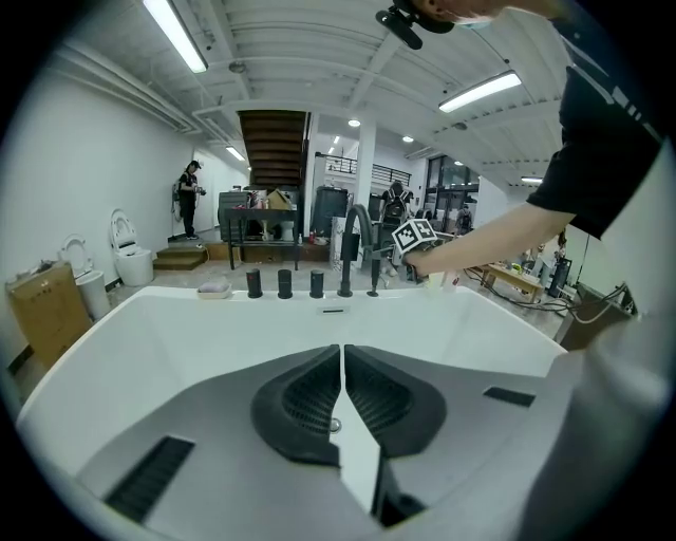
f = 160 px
Looking at this photo, what's the depth of pixel (293,169)?
[A] 2.7 ft
[B] 5.5 ft
[C] 11.3 ft
[D] 1.3 ft
Answer:
C
depth from camera for pixel (282,300)
[A] 0.8 ft
[B] 5.6 ft
[C] 2.9 ft
[D] 1.5 ft
Answer:
D
depth of pixel (330,263)
[A] 8.8 ft
[B] 13.4 ft
Answer:
A
Is it pixel (269,157) or pixel (324,267) that's closer to the camera?
[A] pixel (324,267)
[B] pixel (269,157)
Answer:
A
